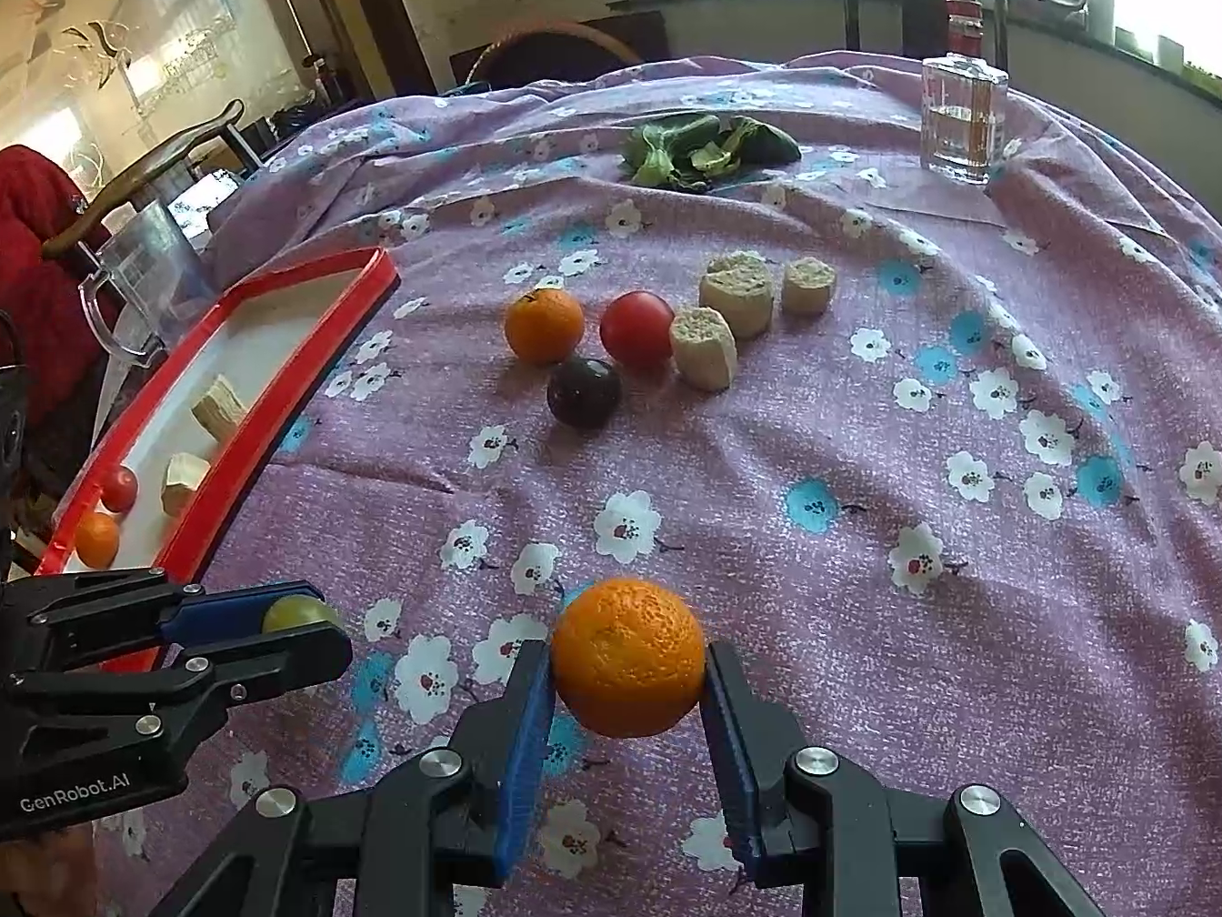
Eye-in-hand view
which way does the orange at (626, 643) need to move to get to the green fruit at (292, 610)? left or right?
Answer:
Left
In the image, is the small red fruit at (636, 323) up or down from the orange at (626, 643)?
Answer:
Up
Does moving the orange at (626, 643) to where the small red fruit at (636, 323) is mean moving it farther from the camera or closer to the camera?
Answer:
Farther
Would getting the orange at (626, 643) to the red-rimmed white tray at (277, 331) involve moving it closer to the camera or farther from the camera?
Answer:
Farther
